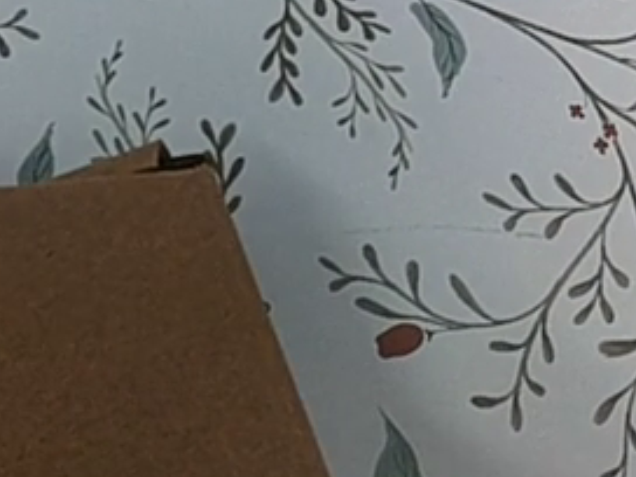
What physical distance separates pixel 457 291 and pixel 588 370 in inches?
1.39

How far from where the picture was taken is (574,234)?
0.594 ft

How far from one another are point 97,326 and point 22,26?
123mm

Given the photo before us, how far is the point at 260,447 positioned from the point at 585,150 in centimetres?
11.9

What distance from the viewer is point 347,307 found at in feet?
0.575

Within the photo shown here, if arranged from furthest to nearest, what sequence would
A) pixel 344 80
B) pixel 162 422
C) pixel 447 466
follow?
pixel 344 80 → pixel 447 466 → pixel 162 422

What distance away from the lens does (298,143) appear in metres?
0.186

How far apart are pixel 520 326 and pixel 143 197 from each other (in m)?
0.097

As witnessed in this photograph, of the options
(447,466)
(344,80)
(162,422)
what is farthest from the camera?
(344,80)

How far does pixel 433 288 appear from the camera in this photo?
177 mm

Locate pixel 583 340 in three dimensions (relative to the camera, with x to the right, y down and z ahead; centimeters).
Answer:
(6.0, 2.4, 17.4)

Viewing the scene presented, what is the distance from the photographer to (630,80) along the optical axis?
0.193 m

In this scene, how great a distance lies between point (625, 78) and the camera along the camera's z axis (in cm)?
19.4

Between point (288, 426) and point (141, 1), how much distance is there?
0.422 feet

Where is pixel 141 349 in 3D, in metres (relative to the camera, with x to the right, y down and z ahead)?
(-0.024, 0.015, 0.105)

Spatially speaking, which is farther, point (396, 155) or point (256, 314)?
point (396, 155)

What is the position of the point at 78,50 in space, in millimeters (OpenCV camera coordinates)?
(-61, -47, 192)

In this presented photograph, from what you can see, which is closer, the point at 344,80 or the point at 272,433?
the point at 272,433

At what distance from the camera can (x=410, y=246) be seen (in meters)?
0.180

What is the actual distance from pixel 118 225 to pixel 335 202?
7.9 centimetres

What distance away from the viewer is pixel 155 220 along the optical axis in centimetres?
11.4

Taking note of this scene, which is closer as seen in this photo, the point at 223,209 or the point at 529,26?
the point at 223,209

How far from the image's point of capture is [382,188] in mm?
183
